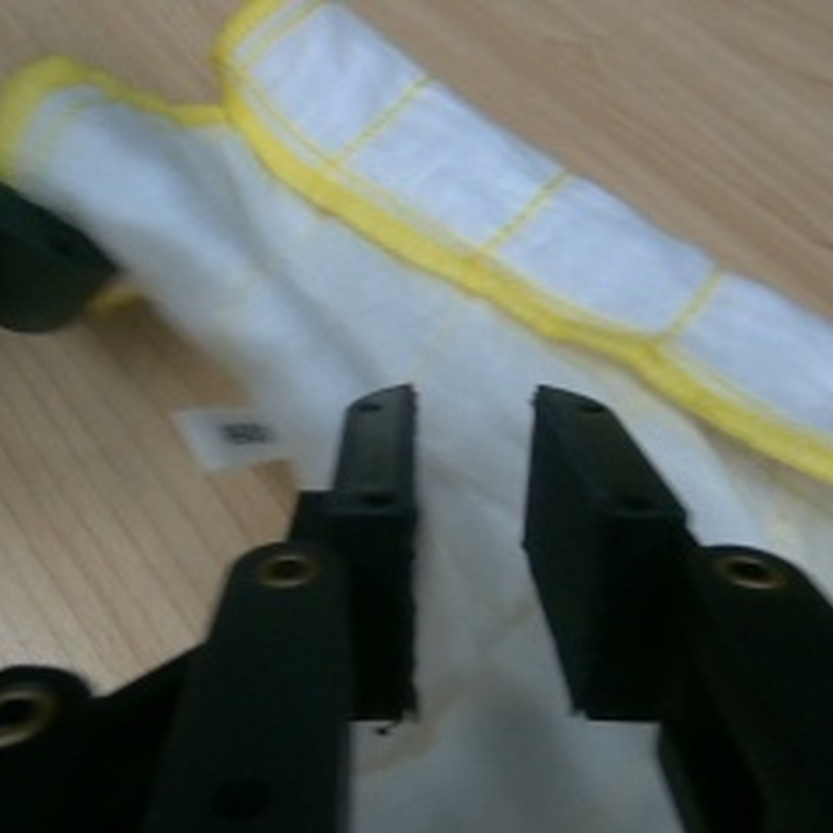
Find the depth of the cloth. Roughly is fine. Somewhere near 7 inches.
